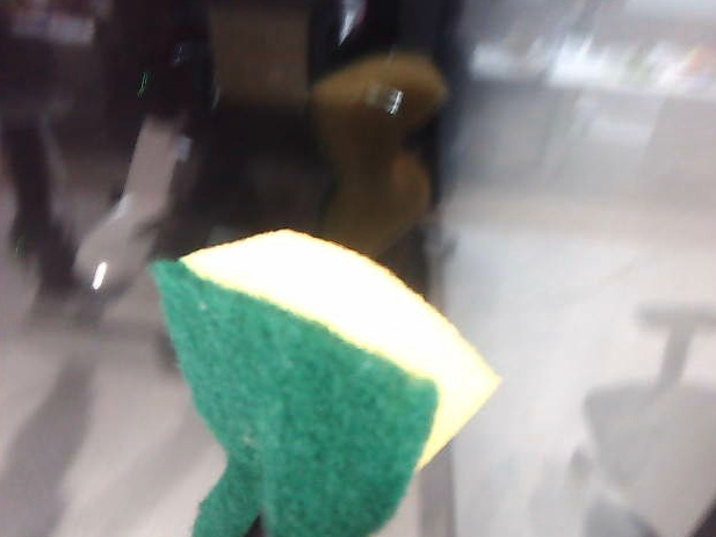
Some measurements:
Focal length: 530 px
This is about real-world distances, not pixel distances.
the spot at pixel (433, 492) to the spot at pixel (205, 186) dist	0.909 meters
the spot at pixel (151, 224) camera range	1.218 meters
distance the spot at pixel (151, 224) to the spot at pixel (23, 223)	0.324 meters
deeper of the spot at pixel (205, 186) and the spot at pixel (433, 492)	The spot at pixel (205, 186)
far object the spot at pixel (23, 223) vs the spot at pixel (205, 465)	The spot at pixel (23, 223)
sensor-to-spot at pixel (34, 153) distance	0.875 meters
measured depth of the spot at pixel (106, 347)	0.913 meters
